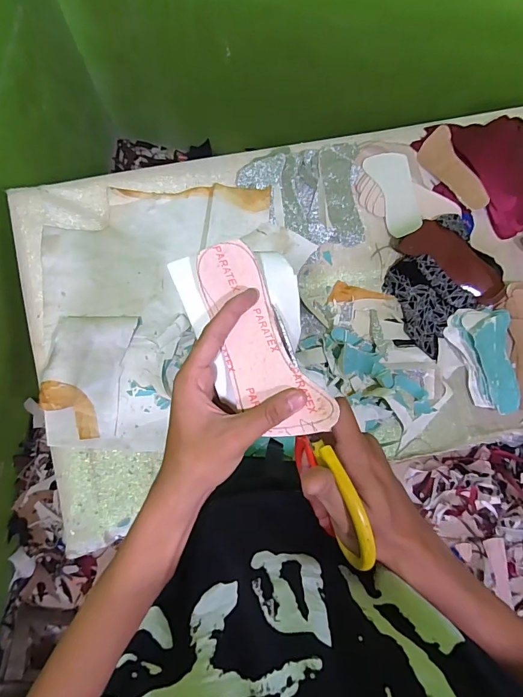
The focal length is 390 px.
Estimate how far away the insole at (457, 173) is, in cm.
73.2
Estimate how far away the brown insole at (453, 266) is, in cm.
69.9
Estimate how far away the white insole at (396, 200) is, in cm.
70.3
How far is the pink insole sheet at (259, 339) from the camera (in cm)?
30.5
